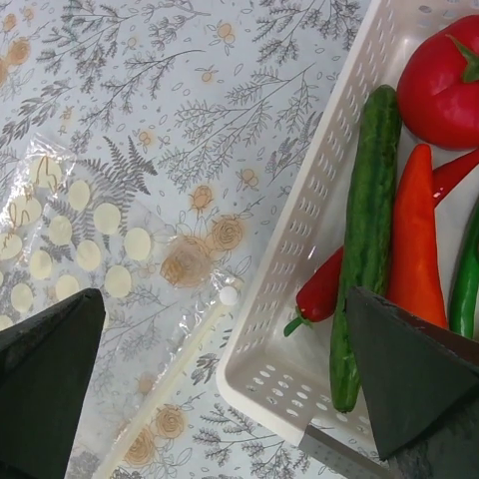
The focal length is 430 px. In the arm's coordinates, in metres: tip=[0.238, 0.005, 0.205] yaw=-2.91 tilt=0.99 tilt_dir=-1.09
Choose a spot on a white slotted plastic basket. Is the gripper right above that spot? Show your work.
White slotted plastic basket: pixel (272, 368)
Going straight down, the gripper lands at: (311, 284)
Offset right in the picture ≈ -0.029 m
Offset up in the picture ≈ -0.061 m
Picture right, in the arm's axes = (cos(yaw), sin(yaw)) = (cos(-2.91), sin(-2.91)) = (-0.973, -0.230)
Picture up, in the arm's axes = (-sin(yaw), cos(yaw)) = (0.230, -0.973)
Move = offset right × picture right + offset up × picture up = -0.029 × (-0.973, -0.230) + (-0.061) × (0.230, -0.973) = (0.014, 0.066) m
Target = tip + move = (0.238, 0.005) + (0.014, 0.066) = (0.252, 0.071) m
Distance to move = √(0.014² + 0.066²) = 0.067 m
Lined up (within 0.02 m)? 0.067 ≥ 0.02, so no
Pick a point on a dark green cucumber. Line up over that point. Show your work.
Dark green cucumber: pixel (363, 273)
Going straight down, the gripper lands at: (311, 284)
Offset right in the picture ≈ 0.038 m
Offset up in the picture ≈ 0.007 m
Picture right, in the arm's axes = (cos(yaw), sin(yaw)) = (cos(-2.91), sin(-2.91)) = (-0.973, -0.230)
Picture up, in the arm's axes = (-sin(yaw), cos(yaw)) = (0.230, -0.973)
Move = offset right × picture right + offset up × picture up = 0.038 × (-0.973, -0.230) + 0.007 × (0.230, -0.973) = (-0.035, -0.016) m
Target = tip + move = (0.238, 0.005) + (-0.035, -0.016) = (0.203, -0.011) m
Distance to move = √((-0.035)² + (-0.016)²) = 0.038 m
Lined up before the move (within 0.02 m)? 0.038 ≥ 0.02, so no
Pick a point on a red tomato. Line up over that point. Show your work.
Red tomato: pixel (466, 100)
Going straight down, the gripper lands at: (311, 284)
Offset right in the picture ≈ 0.098 m
Offset up in the picture ≈ 0.106 m
Picture right, in the arm's axes = (cos(yaw), sin(yaw)) = (cos(-2.91), sin(-2.91)) = (-0.973, -0.230)
Picture up, in the arm's axes = (-sin(yaw), cos(yaw)) = (0.230, -0.973)
Move = offset right × picture right + offset up × picture up = 0.098 × (-0.973, -0.230) + 0.106 × (0.230, -0.973) = (-0.071, -0.126) m
Target = tip + move = (0.238, 0.005) + (-0.071, -0.126) = (0.167, -0.121) m
Distance to move = √((-0.071)² + (-0.126)²) = 0.145 m
Lined up before the move (within 0.02 m)? 0.145 ≥ 0.02, so no
